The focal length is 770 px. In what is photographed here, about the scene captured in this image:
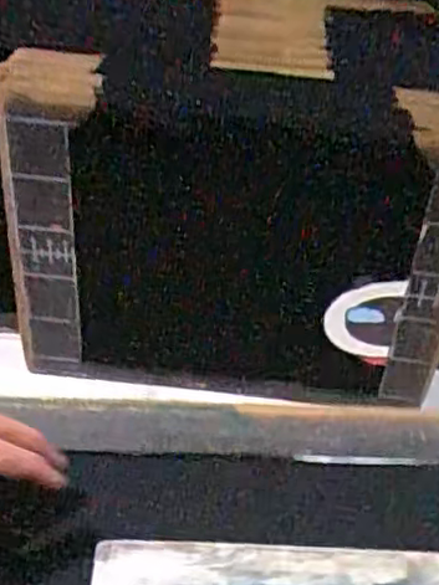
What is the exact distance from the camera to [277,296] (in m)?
1.522

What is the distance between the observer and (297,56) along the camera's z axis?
133.9 cm

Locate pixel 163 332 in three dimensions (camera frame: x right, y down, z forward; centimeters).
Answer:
(-10.9, 7.9, 151.4)

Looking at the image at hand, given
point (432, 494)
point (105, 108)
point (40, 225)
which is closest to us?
point (432, 494)

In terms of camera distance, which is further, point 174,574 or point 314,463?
point 314,463

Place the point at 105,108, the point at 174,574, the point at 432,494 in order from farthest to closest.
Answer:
the point at 105,108, the point at 432,494, the point at 174,574

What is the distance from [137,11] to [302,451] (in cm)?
111.3

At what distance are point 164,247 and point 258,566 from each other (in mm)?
1051

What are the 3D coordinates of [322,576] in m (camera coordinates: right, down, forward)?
(0.055, 0.153, 0.407)

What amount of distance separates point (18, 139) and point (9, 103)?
0.193ft

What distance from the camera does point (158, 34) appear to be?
147.6 cm

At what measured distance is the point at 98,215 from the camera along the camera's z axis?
1.371m

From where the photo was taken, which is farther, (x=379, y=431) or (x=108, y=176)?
(x=108, y=176)

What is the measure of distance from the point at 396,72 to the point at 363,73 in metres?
0.239

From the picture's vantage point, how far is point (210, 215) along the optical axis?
140.8cm

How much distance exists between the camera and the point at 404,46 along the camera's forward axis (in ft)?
4.826

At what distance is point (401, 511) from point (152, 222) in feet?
3.093

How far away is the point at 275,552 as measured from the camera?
0.415m

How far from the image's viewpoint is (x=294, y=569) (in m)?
0.409

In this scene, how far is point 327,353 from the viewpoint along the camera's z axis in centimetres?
153.3

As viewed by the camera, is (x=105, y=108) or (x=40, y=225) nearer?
(x=105, y=108)

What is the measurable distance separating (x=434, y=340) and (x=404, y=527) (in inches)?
38.61

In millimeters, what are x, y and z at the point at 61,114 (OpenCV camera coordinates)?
(-255, -287, 1273)
